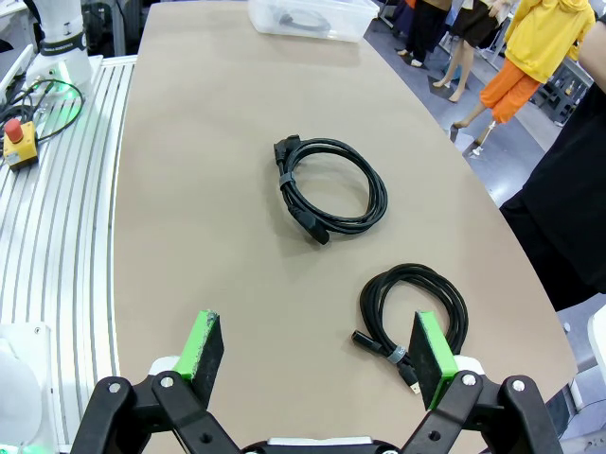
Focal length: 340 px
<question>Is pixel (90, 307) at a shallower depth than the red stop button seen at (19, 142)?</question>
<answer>Yep.</answer>
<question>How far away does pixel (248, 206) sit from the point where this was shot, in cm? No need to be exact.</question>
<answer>43 cm.</answer>
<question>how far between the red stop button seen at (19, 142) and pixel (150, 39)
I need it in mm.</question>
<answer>373 mm.</answer>
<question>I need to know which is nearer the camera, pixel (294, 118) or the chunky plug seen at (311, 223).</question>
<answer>The chunky plug seen at (311, 223).</answer>
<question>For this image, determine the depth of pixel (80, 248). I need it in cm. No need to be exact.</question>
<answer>49 cm.</answer>
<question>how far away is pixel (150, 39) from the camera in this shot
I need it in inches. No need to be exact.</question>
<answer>25 in.</answer>
